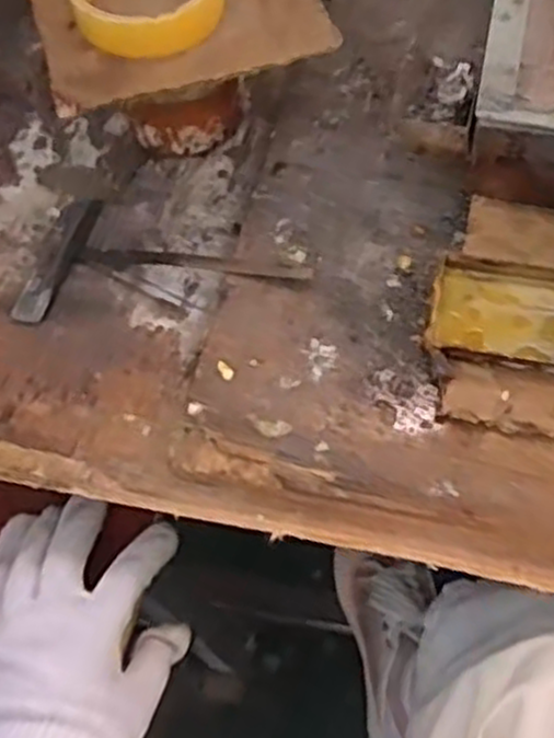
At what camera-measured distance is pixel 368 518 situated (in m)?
0.436

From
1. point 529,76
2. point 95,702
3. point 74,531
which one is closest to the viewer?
point 529,76

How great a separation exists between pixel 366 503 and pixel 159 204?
24.9 cm

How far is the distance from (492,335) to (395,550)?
0.405 feet

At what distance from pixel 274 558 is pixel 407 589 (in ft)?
1.275

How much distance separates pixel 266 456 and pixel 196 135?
0.232 meters

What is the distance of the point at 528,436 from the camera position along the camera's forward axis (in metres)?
0.422

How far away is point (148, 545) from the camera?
532mm

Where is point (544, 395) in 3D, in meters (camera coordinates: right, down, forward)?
(0.143, 0.014, 0.430)

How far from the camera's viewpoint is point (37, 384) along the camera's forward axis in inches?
19.69

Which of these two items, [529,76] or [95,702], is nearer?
[529,76]

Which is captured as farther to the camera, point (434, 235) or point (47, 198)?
point (47, 198)

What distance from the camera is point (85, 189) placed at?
1.842 ft

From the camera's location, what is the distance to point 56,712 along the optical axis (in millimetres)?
475

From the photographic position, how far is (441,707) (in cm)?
49.9

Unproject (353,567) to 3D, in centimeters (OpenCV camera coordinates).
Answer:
(8.3, 20.1, 89.8)

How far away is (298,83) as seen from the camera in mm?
554

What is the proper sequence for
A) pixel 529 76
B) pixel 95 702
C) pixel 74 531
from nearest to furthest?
pixel 529 76 → pixel 95 702 → pixel 74 531

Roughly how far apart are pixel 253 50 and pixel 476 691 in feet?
1.231

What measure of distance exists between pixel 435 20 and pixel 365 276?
0.576 feet

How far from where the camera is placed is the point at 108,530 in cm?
54.0

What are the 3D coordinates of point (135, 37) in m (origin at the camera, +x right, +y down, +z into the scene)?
(-0.080, -0.184, 0.436)

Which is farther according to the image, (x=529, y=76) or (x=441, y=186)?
(x=441, y=186)
